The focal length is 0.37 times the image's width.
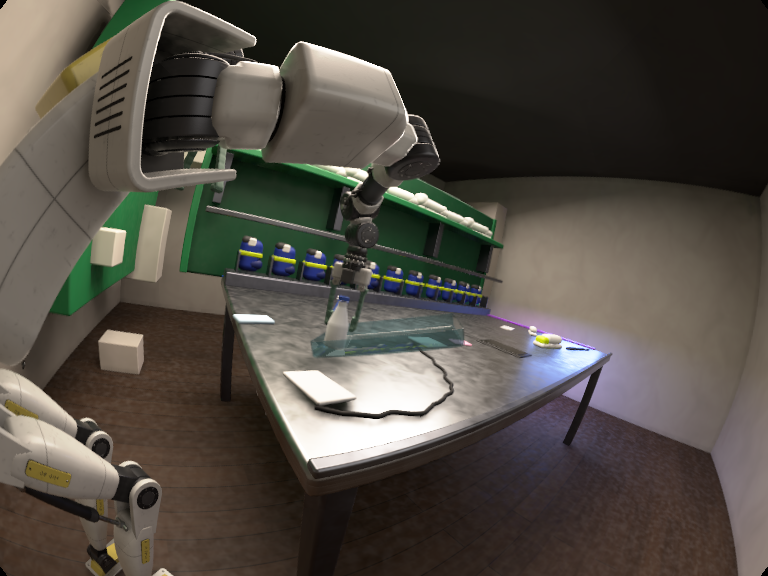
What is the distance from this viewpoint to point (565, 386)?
86.7 cm

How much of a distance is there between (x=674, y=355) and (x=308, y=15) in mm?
4689

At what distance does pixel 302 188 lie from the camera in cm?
178.6

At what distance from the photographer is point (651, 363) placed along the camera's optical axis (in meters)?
2.10

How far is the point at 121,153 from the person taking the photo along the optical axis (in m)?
0.15

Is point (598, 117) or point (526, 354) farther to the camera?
point (598, 117)

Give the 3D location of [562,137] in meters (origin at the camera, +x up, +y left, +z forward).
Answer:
(1.607, -1.906, 2.342)

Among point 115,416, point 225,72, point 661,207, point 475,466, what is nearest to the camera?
point 225,72

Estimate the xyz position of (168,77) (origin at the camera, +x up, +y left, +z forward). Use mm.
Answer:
(206, 211, 167)

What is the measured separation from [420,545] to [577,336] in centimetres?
309.6

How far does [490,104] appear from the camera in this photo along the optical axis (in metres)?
2.26

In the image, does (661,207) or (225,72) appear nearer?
(225,72)

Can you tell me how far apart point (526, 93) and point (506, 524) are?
10.106ft

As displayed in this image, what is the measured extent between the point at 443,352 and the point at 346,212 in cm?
61.8

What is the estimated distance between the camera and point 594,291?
9.243ft

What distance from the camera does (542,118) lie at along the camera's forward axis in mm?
2167

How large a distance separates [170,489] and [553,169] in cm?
466.3

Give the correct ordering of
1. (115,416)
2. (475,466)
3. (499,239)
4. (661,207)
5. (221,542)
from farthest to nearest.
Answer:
(499,239) > (661,207) > (475,466) > (115,416) > (221,542)

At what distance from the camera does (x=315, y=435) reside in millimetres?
382

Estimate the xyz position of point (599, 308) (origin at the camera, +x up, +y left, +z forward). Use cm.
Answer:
(-24.5, -257.9, 274.1)

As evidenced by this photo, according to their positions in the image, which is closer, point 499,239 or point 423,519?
point 423,519

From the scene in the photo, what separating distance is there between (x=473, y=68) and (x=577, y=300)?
9.327 ft

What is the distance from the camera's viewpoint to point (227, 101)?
0.708 ft
